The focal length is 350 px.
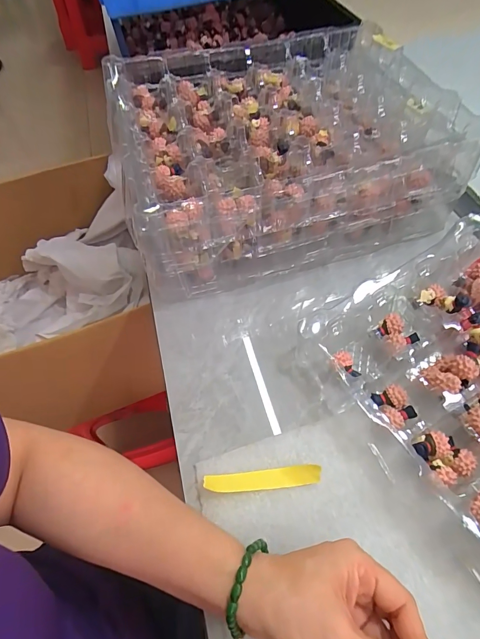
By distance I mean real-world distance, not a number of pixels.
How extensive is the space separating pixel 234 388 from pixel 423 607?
212 millimetres

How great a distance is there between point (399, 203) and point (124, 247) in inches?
19.94

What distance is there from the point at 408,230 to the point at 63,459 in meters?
0.421

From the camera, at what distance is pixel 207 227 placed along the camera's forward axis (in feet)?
1.127

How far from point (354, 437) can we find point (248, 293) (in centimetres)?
18.9

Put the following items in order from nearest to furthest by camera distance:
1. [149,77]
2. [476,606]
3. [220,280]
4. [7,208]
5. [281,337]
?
[476,606] < [281,337] < [220,280] < [149,77] < [7,208]

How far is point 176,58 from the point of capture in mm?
462

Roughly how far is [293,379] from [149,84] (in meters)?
0.414

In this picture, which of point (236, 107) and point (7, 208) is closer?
point (236, 107)

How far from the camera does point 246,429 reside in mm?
311

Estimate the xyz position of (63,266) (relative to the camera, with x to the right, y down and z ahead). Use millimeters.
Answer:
(-307, -90, 622)

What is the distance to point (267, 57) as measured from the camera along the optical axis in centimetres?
49.3

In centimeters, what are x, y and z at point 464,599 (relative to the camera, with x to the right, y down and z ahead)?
(15.5, 19.4, 23.3)

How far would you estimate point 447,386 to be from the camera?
0.274m

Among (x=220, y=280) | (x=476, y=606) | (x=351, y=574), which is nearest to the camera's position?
(x=351, y=574)

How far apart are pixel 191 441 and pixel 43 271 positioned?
571mm

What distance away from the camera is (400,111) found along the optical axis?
437 mm

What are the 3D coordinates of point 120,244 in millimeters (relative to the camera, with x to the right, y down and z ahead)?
(-241, -149, 722)

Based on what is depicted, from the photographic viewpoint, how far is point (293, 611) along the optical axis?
18.7cm

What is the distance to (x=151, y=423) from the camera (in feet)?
2.618

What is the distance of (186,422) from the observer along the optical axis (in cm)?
31.9

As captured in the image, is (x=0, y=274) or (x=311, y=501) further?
(x=0, y=274)

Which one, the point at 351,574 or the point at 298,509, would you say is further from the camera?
the point at 298,509
